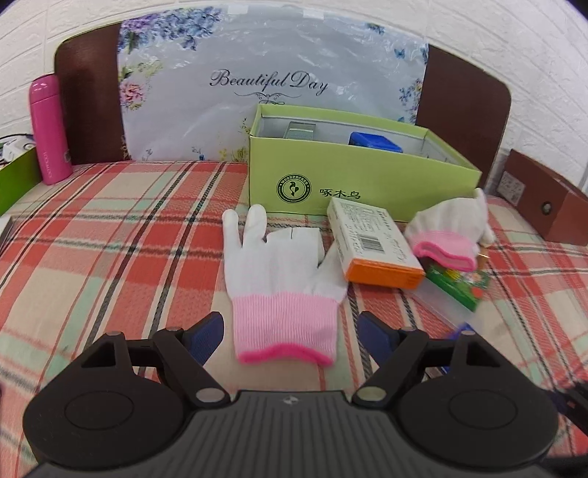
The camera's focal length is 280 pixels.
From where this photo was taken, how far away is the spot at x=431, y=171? About 0.264 meters from the camera.
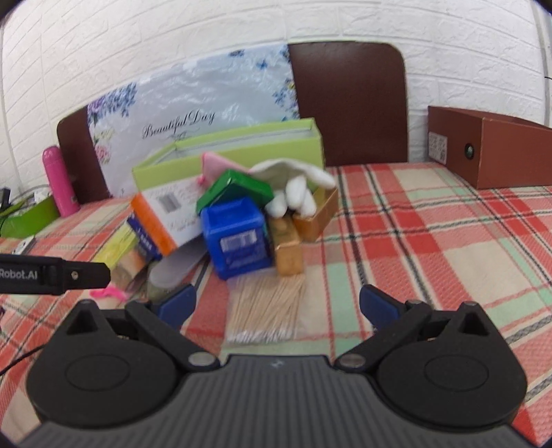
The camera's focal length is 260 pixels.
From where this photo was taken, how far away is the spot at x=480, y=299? About 0.156 meters from the camera.
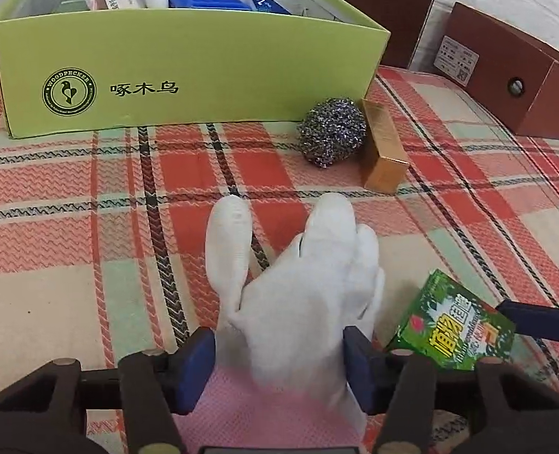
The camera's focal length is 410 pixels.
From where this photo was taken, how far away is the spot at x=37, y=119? About 0.226 meters from the camera.
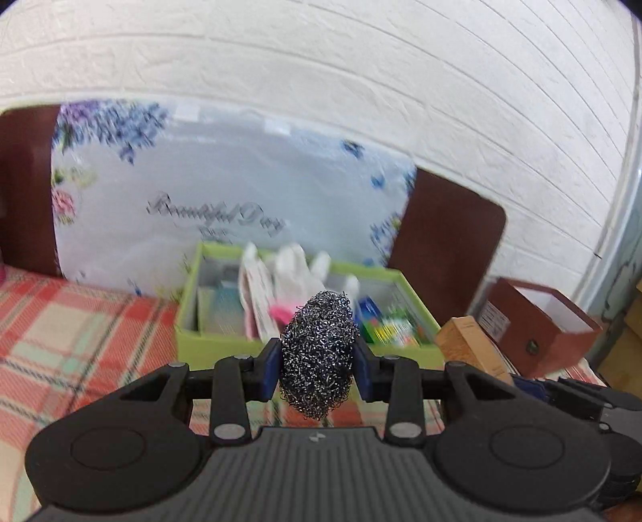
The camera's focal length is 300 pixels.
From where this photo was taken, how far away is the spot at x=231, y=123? About 0.292 meters from the camera.
